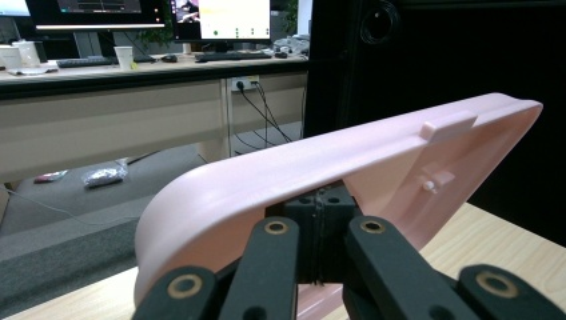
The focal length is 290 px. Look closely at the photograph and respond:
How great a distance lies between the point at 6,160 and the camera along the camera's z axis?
1.178m

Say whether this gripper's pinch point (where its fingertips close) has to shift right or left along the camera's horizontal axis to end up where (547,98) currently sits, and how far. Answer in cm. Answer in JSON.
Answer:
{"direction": "right", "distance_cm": 74.4}

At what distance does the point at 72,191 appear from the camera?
1.730 m

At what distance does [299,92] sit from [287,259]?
1779 millimetres

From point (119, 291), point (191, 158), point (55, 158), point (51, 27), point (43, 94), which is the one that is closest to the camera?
point (119, 291)

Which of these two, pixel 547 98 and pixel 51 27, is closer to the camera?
pixel 547 98

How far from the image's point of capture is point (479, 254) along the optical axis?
1.435 feet

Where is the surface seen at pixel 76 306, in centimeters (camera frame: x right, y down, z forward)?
(-25.4, 18.0, 35.4)

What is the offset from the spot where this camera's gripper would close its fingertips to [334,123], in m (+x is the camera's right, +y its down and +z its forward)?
(0.260, -0.202, 1.401)

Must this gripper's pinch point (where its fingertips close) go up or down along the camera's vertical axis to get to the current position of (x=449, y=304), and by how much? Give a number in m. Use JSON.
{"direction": "down", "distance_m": 0.016}

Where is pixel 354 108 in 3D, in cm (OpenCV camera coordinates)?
(34.5, -25.0, 139.6)

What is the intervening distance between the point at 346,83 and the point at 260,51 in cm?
72.0

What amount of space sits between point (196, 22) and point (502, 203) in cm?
162.9

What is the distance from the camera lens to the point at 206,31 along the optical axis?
1.621 meters

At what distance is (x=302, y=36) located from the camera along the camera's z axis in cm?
199.4

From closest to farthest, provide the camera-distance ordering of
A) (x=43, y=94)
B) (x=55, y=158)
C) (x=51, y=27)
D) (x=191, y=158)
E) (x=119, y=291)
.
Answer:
1. (x=119, y=291)
2. (x=43, y=94)
3. (x=55, y=158)
4. (x=51, y=27)
5. (x=191, y=158)

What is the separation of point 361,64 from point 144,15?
3.927 ft

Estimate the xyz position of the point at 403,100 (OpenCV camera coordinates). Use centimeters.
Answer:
(50.0, -24.8, 119.4)

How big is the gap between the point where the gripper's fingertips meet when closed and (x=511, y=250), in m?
0.496

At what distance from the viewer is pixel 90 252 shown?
50.40 inches

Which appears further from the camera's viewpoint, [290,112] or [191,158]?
[191,158]

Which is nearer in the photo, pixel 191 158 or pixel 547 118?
pixel 547 118

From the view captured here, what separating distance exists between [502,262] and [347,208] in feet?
1.574

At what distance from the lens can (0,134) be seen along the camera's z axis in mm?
1134

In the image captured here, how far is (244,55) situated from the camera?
64.54 inches

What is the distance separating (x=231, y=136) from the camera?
165.9 cm

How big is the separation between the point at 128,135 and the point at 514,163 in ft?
5.106
